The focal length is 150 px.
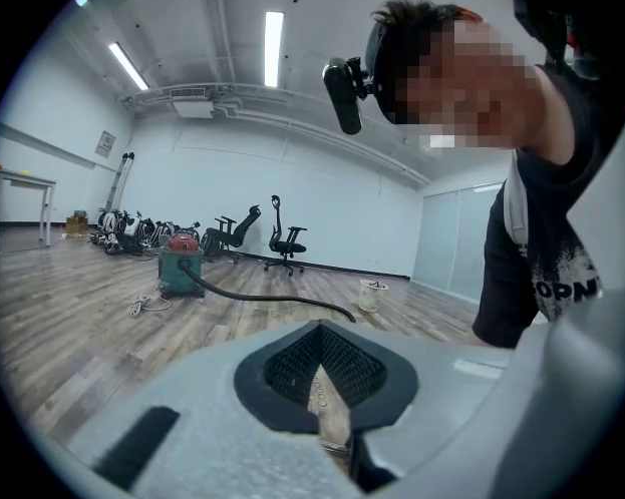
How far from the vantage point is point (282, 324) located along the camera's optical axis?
0.931 meters

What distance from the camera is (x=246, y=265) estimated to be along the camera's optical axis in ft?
7.646

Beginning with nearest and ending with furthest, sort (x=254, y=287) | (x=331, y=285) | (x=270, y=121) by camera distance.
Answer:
(x=254, y=287)
(x=331, y=285)
(x=270, y=121)

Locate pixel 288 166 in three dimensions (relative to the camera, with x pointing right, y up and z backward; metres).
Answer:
(-0.519, 1.764, -2.984)

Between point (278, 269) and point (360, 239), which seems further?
point (360, 239)

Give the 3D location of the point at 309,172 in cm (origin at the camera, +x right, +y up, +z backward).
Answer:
(-7.0, 167.1, -309.5)

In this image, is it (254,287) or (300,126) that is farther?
(300,126)

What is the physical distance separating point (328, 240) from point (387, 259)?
1694 mm

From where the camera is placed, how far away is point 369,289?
1.292m

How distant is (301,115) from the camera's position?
2646 mm

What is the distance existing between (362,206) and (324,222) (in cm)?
104.7

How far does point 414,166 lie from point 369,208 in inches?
77.00

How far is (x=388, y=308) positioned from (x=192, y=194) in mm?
3861

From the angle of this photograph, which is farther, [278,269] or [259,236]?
[259,236]

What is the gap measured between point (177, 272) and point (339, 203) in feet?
10.228

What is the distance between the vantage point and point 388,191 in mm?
3591

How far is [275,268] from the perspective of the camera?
100.20 inches

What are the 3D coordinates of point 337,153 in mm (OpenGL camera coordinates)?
(586, 2278, -3225)

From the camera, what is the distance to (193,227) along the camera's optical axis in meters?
2.222

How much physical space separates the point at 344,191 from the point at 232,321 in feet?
10.759

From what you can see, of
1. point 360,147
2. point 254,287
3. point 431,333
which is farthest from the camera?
point 360,147

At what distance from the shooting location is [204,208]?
2.626 m

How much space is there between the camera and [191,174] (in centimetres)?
249.9
